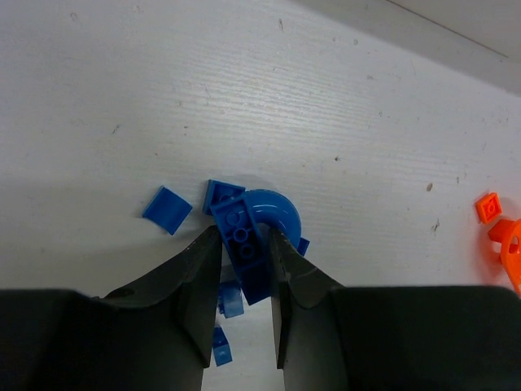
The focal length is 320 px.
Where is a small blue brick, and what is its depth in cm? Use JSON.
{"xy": [167, 209], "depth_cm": 14.0}
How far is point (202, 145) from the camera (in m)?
0.15
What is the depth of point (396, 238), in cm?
19.4
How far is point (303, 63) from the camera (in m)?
0.16
